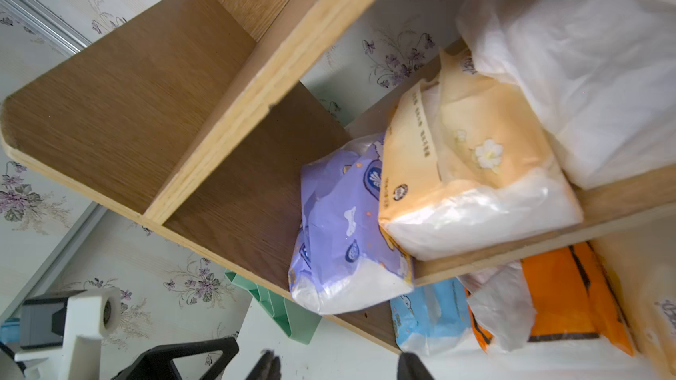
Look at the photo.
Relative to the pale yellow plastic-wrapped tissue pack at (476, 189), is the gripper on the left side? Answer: Yes
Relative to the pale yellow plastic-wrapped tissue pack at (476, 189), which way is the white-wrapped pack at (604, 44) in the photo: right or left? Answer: Right
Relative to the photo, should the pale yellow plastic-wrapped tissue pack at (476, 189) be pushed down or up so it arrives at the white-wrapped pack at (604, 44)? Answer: Up
